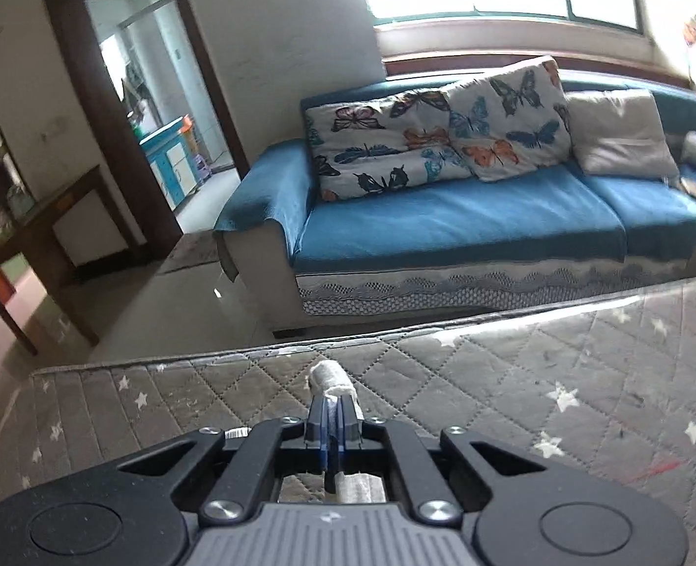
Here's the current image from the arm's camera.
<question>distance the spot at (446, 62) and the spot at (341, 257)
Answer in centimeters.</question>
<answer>128.7 centimeters</answer>
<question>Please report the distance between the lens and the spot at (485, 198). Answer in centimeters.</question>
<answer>118.2 centimeters</answer>
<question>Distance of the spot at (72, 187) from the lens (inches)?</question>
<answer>62.1 inches</answer>
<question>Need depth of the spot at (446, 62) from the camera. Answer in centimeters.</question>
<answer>157.9 centimeters</answer>
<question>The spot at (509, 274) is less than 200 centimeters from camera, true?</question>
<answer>Yes</answer>
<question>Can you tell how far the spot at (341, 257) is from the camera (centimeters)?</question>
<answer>107.4 centimeters</answer>
